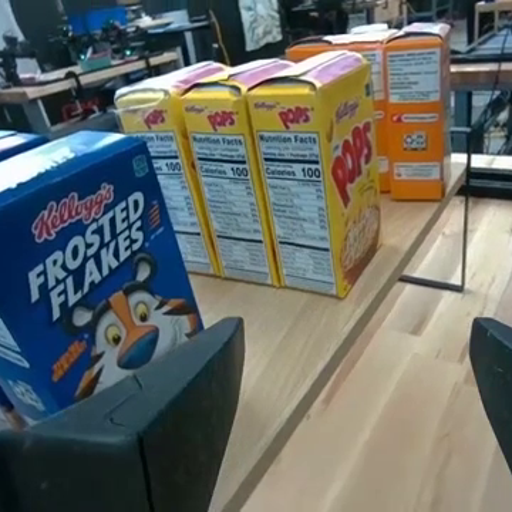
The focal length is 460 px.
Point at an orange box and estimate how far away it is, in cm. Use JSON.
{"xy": [418, 77], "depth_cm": 32.6}
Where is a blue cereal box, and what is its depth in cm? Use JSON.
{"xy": [41, 239], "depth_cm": 14.3}
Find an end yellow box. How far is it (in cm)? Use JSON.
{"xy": [310, 104], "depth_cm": 22.0}
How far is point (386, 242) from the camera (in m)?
0.328
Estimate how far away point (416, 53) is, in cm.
31.9
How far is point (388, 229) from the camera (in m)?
0.343
